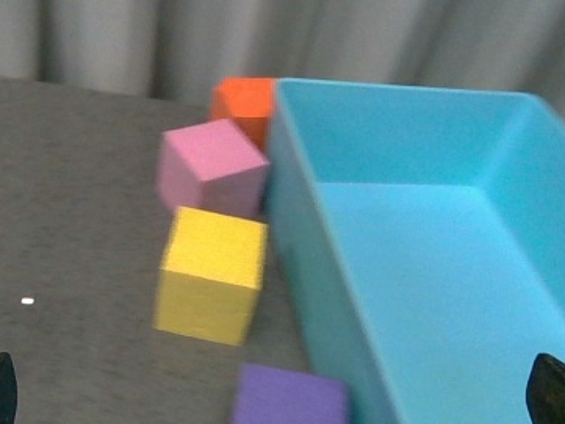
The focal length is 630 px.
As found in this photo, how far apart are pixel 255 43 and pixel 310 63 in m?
0.08

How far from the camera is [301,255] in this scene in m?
0.42

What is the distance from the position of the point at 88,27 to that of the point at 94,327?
30.5cm

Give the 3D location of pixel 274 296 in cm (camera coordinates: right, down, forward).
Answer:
(-0.6, 6.2, 45.5)

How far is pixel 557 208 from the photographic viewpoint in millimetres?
521

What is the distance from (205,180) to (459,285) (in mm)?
219

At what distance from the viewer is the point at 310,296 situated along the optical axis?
407mm

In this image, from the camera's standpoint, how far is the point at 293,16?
60.2 centimetres

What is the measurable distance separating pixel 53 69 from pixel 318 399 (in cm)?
45.1

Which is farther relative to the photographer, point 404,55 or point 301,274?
point 404,55

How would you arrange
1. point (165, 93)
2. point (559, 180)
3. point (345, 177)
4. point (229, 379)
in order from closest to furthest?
1. point (229, 379)
2. point (559, 180)
3. point (345, 177)
4. point (165, 93)

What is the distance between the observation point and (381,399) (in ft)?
1.01

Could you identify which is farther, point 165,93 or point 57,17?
point 165,93

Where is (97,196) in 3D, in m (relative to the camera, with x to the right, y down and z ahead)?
(-0.148, -0.013, 0.488)

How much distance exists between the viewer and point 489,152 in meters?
0.59

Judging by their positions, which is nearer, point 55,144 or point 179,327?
point 179,327

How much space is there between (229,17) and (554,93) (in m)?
0.34

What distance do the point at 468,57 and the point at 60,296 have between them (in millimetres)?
468

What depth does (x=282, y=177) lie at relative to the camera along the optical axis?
46.1cm

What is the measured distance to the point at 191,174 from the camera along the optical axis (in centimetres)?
44.7

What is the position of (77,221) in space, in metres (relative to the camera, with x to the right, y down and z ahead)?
(-0.157, 0.007, 0.463)

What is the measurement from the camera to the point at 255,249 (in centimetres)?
39.7

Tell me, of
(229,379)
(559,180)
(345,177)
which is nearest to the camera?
(229,379)
